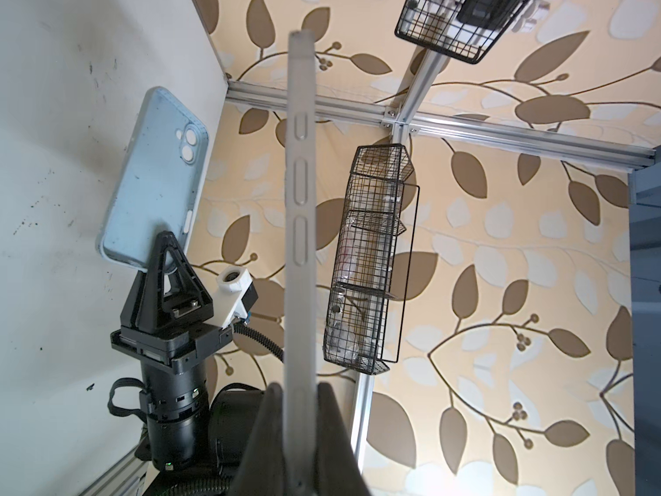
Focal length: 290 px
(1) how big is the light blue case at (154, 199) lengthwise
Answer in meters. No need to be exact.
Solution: 0.16 meters
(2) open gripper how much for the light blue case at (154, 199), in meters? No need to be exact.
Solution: 0.08 meters
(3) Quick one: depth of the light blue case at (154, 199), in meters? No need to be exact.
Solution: 0.27 meters
